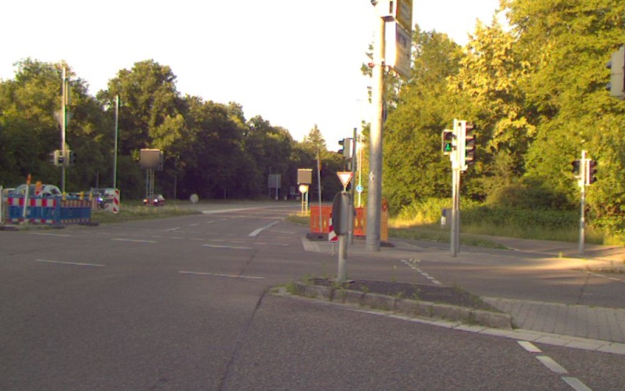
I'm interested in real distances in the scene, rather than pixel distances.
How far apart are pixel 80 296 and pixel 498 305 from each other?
508 centimetres

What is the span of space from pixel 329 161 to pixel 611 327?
3153 centimetres

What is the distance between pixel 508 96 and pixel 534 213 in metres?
20.4

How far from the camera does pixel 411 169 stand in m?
46.5

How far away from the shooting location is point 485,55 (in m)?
54.6

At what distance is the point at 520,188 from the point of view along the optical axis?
37.1 meters

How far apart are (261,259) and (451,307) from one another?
6577 mm

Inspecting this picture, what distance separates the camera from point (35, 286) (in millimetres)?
9243

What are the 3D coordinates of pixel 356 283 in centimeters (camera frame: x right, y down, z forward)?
(56, 109, 936)

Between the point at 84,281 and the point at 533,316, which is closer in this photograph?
the point at 533,316

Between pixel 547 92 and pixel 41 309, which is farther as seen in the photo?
pixel 547 92

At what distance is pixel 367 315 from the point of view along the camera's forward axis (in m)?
8.15

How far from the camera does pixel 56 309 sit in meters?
7.73

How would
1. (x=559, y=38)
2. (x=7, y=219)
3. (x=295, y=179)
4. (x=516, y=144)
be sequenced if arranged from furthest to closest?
(x=295, y=179) > (x=516, y=144) > (x=559, y=38) > (x=7, y=219)

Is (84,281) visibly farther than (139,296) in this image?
Yes

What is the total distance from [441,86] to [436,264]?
37.4 m

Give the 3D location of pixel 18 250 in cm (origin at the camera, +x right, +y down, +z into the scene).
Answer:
(-574, 104, 1403)

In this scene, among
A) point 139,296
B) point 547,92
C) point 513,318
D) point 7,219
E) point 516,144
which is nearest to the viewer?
point 513,318

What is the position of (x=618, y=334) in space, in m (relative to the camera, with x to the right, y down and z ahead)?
(3.08, 1.35, 7.42)

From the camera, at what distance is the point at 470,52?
51.1m

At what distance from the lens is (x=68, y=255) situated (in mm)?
13560

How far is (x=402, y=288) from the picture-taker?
9376mm

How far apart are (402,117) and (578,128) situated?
1427cm
